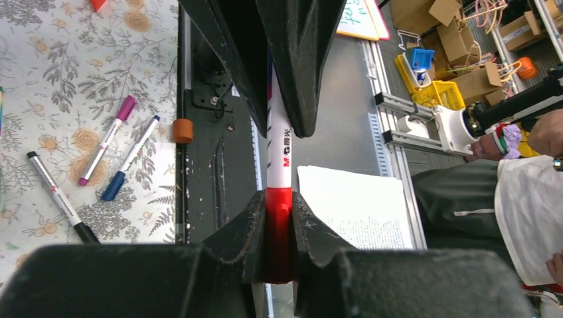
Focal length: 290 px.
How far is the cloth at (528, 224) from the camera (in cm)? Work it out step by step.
Actual span: about 34.9 cm
Opposite edges: (528, 158), (528, 285)
Span in the image = 285 - 158 = 127 px
Depth = focal length * actual span / span in the image = 290 * 34.9 / 127 = 79.7 cm
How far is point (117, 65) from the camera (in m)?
0.423
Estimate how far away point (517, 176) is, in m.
0.793
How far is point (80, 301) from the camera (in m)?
0.031
